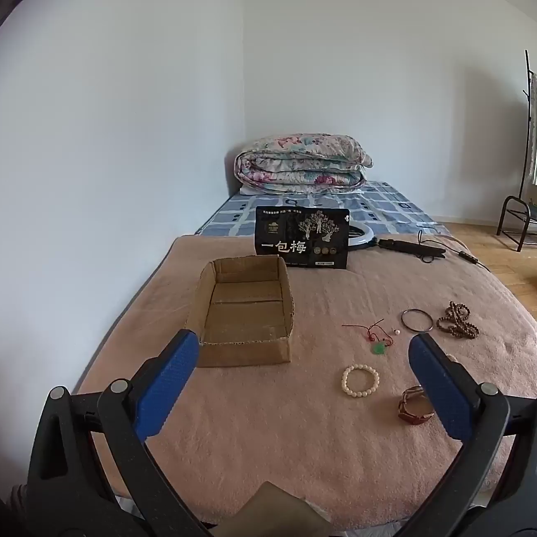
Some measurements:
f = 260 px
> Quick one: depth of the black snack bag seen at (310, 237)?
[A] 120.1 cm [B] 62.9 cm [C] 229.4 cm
B
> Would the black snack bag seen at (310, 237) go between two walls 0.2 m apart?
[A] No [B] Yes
B
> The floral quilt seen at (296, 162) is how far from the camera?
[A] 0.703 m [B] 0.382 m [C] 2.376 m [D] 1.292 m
D
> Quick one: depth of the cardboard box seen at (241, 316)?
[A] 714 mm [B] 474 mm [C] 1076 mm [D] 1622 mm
B
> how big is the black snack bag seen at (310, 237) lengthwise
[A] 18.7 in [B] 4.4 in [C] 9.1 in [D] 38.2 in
C
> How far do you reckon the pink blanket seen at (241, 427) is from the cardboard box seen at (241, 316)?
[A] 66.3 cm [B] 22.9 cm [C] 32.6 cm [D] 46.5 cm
B
